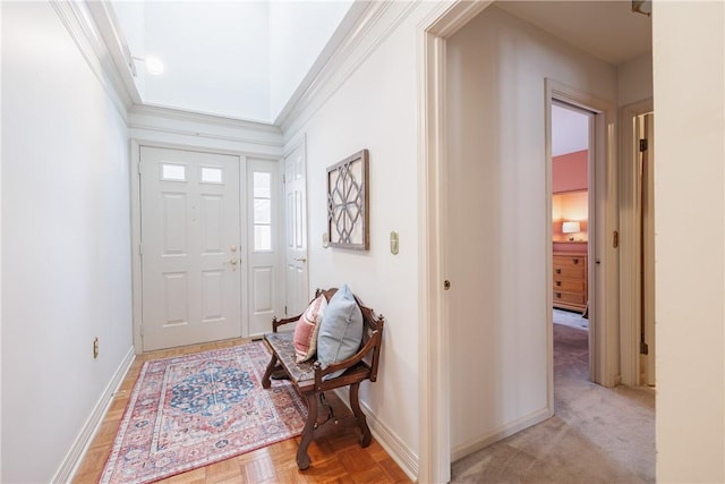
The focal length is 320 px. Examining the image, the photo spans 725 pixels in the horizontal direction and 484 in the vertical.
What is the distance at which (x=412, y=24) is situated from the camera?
150 cm

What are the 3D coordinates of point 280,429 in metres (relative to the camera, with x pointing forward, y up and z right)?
(1.94, -1.14, -0.50)

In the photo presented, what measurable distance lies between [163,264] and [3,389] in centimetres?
235

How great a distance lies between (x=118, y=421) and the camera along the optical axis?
2031mm

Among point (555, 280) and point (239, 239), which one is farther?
point (555, 280)

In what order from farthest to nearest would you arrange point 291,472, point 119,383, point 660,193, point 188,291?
point 188,291, point 119,383, point 291,472, point 660,193

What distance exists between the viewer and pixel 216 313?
11.5 feet

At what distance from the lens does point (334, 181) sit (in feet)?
7.64

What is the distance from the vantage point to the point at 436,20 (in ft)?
4.45

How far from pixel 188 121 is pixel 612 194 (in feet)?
12.9

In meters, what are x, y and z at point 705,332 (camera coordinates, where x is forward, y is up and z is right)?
(0.40, -0.11, 0.43)

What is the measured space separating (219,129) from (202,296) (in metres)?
1.83

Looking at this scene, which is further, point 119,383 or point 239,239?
point 239,239

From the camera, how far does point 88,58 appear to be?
1973 millimetres

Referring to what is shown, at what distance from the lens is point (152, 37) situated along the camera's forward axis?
10.3 ft

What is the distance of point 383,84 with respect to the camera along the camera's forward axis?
176cm

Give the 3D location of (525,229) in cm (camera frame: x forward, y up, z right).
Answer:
(188, 7, 96)

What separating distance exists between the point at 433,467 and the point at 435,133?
5.00 feet

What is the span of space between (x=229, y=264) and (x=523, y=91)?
320 centimetres

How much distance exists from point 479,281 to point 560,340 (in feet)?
8.03

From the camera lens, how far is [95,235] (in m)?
2.10

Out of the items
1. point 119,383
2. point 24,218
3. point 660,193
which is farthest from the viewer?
point 119,383

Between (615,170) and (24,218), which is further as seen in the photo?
(615,170)
